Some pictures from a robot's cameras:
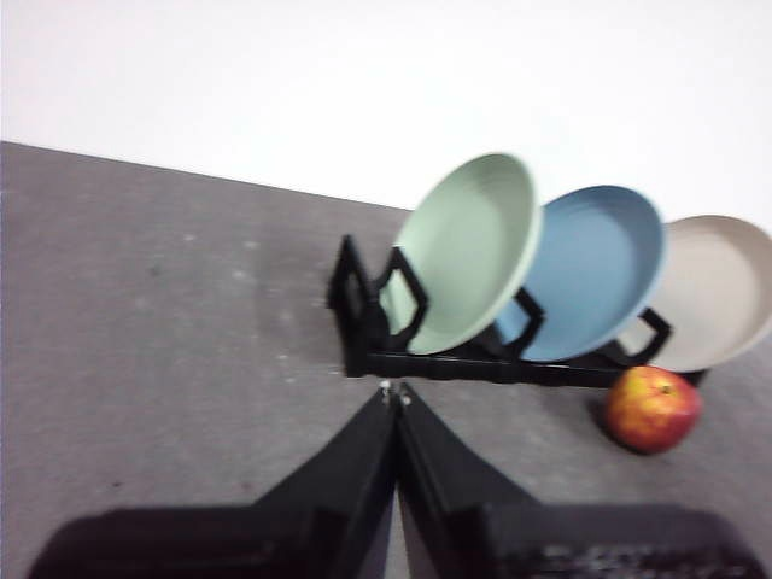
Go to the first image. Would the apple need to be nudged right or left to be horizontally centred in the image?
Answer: left
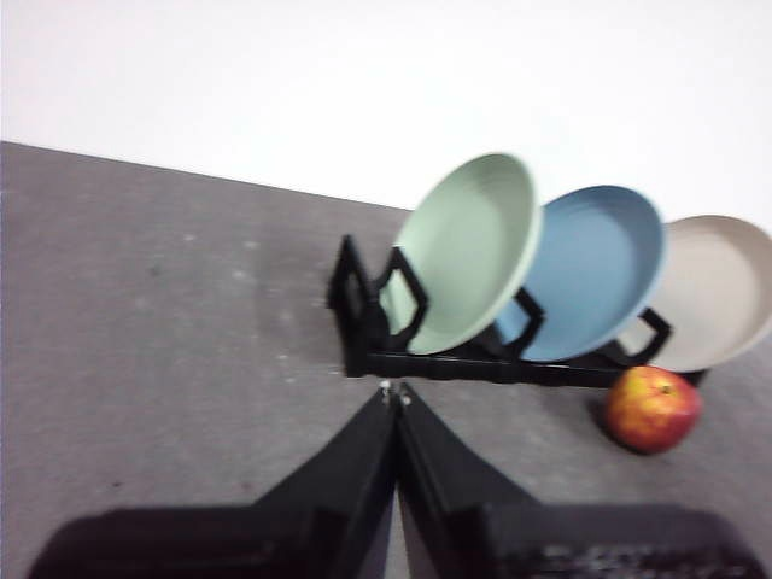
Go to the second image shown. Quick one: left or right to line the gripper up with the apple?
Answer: right
